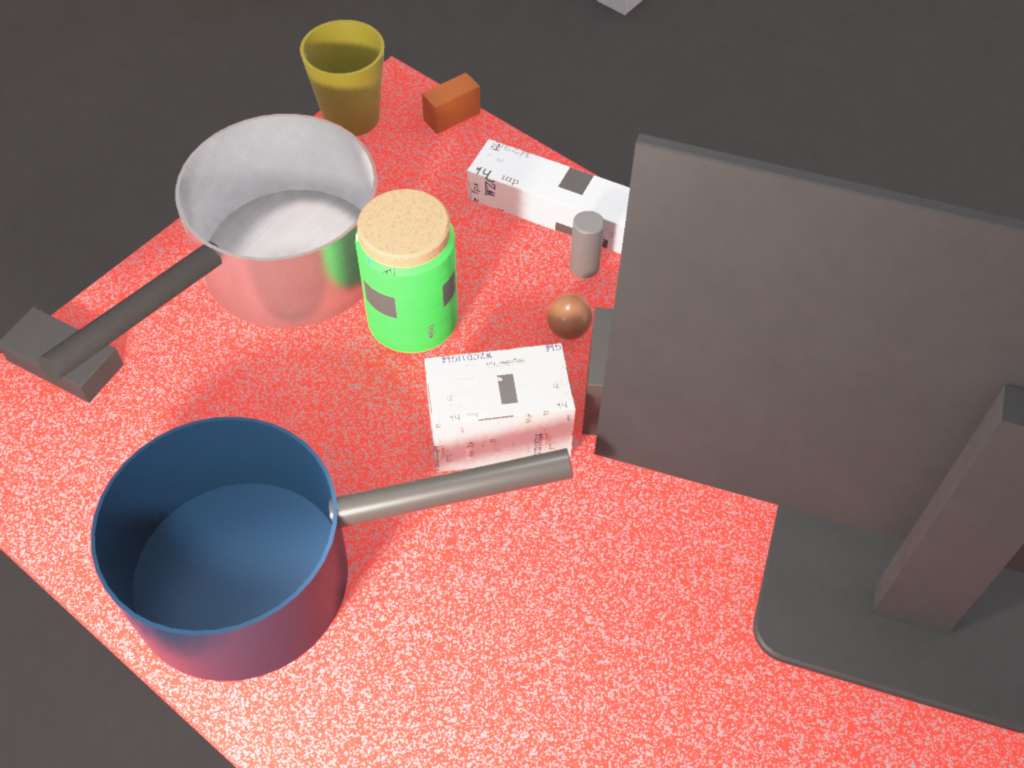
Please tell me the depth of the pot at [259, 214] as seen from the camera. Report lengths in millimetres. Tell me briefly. Roughly 1092 millimeters from the viewpoint.
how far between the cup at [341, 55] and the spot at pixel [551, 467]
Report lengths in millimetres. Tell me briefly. Roughly 545 millimeters.
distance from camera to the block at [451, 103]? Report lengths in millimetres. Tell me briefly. Estimated at 1139 millimeters.
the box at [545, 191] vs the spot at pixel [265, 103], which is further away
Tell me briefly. The spot at pixel [265, 103] is more distant.
